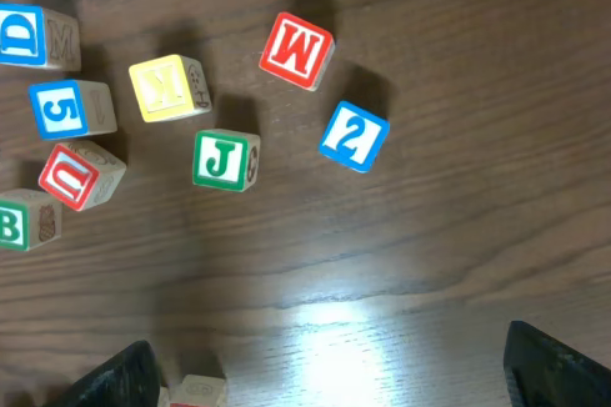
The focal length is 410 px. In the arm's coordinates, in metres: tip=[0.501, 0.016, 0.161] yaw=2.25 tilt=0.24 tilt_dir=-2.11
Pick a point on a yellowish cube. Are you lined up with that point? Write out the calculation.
Yellowish cube: pixel (168, 79)
Going straight down, the gripper lands at: (342, 220)
Gap right in the picture: about -0.093 m
Gap up in the picture: about 0.082 m
Picture right, in the arm's axes = (cos(yaw), sin(yaw)) = (cos(2.25), sin(2.25)) = (-0.628, 0.778)
Picture up, in the arm's axes = (-sin(yaw), cos(yaw)) = (-0.778, -0.628)
Move = gap right * picture right + gap up * picture up = -0.093 * (-0.628, 0.778) + 0.082 * (-0.778, -0.628) = (-0.005, -0.124) m
Goal = tip + move = (0.501, 0.016) + (-0.005, -0.124) = (0.496, -0.108) m
Length of the move = sqrt((-0.005)^2 + (-0.124)^2) = 0.124 m
Lined up (within 0.02 m)? 0.124 >= 0.02, so no
